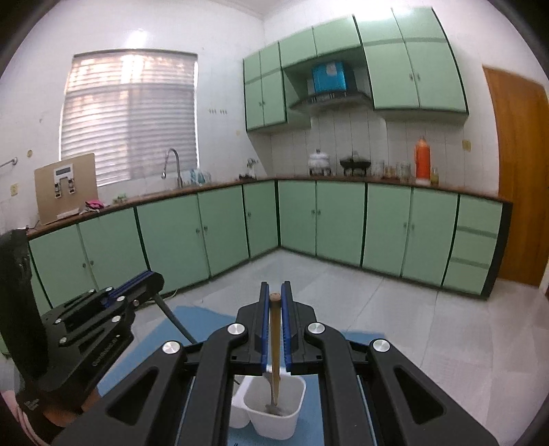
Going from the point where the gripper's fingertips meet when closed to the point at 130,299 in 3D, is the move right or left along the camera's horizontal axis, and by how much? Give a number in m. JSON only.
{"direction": "left", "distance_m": 0.109}

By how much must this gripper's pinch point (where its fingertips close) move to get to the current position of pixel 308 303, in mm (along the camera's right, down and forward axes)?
(229, 435, 1229)

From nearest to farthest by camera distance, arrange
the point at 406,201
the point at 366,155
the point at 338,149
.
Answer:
the point at 406,201
the point at 366,155
the point at 338,149

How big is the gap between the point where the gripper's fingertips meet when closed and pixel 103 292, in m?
0.16

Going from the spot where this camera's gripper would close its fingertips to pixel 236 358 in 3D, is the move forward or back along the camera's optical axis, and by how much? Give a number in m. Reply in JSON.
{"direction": "back", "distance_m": 0.065}

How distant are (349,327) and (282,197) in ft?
4.58

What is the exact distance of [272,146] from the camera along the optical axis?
2665 mm

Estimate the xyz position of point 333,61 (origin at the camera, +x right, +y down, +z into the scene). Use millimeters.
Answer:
(566, -1665, 1463)

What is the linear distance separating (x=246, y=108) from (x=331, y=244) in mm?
1863

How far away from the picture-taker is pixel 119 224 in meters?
1.10

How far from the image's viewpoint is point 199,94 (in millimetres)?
1782

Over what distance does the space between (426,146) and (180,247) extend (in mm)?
1936

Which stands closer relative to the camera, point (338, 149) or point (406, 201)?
point (406, 201)

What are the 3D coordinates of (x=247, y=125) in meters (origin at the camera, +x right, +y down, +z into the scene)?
(-0.318, -1.293, 2.264)

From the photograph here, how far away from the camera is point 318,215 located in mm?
1851

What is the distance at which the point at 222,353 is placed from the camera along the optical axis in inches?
2.43

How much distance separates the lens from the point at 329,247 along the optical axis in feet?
6.10

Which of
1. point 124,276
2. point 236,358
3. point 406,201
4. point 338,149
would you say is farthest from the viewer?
point 338,149

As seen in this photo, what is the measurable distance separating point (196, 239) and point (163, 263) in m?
0.31

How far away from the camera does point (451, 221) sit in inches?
41.58

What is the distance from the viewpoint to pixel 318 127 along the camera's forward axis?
2145 mm

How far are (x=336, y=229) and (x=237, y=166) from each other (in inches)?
52.46

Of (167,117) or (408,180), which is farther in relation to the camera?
(167,117)

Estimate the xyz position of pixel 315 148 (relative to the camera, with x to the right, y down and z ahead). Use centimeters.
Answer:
(47.3, -97.7, 224.9)

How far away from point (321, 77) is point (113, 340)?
89.66 inches

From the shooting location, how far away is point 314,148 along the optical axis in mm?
2263
